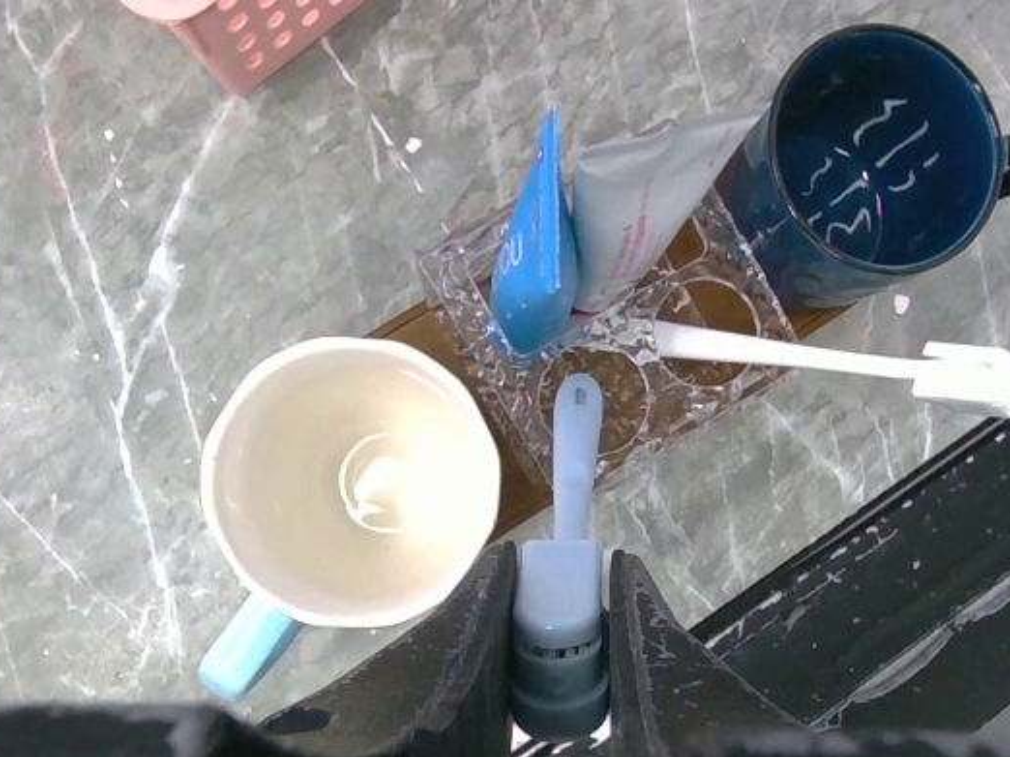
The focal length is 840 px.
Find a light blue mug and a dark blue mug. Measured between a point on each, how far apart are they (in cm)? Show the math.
Light blue mug: at (349, 483), depth ≈ 32.0 cm
Dark blue mug: at (871, 173), depth ≈ 35.9 cm
Difference in the image plane ≈ 25.1 cm
Depth difference = 35.9 - 32.0 = 3.9 cm
Total distance = sqrt(difference in the image plane^2 + depth difference^2) = sqrt(25.1^2 + 3.9^2) = 25.4 cm
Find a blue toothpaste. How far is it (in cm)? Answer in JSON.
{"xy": [536, 272], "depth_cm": 22.2}
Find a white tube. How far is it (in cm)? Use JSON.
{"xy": [645, 179], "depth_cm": 22.2}
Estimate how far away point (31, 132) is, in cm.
35.0
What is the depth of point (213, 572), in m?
0.359
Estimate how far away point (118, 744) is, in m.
0.034
